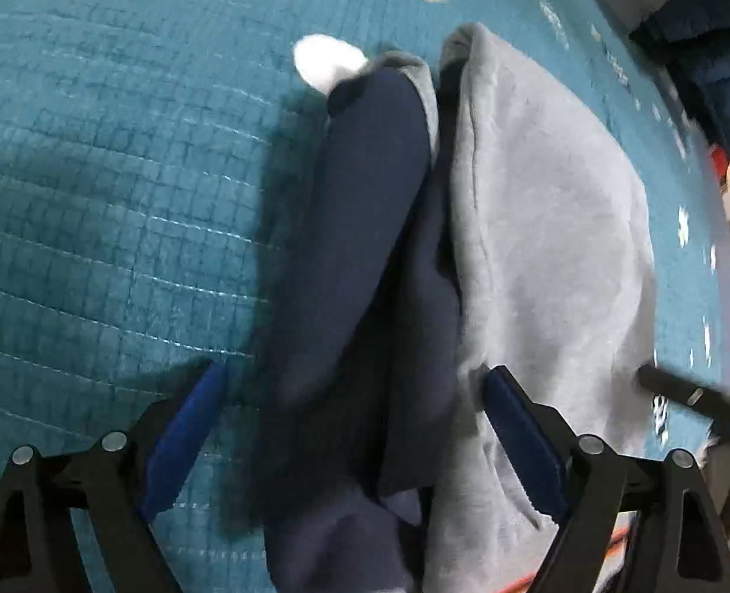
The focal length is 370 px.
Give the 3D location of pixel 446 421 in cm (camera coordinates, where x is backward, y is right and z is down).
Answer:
(-11.2, 2.6, 4.1)

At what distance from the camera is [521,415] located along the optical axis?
0.094 meters

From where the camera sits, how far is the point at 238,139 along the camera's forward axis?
132mm

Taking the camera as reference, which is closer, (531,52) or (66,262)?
(66,262)

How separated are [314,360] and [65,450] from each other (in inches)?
3.99

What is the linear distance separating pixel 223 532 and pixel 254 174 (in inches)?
5.71

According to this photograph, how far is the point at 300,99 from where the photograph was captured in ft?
0.483

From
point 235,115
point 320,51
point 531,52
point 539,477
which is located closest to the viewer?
point 539,477

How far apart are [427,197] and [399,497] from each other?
4.30 inches

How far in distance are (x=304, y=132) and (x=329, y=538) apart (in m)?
0.162

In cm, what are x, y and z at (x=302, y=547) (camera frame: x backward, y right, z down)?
(-10.3, -2.1, 8.7)

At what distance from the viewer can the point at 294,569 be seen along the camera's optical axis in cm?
10.0

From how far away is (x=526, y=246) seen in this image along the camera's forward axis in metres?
0.154

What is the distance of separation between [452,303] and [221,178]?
97mm

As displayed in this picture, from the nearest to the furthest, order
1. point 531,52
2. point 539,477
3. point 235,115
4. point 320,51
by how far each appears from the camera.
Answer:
point 539,477
point 235,115
point 320,51
point 531,52

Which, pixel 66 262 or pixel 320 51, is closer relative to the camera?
pixel 66 262

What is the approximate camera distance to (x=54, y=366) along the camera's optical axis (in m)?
0.091

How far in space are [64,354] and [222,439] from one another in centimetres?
6.6

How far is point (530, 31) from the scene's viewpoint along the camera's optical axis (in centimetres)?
28.3

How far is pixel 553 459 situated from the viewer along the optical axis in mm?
74

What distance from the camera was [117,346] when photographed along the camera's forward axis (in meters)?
0.105

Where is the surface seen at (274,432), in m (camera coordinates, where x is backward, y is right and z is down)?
(-0.123, -0.032, 0.050)

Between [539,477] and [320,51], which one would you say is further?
[320,51]
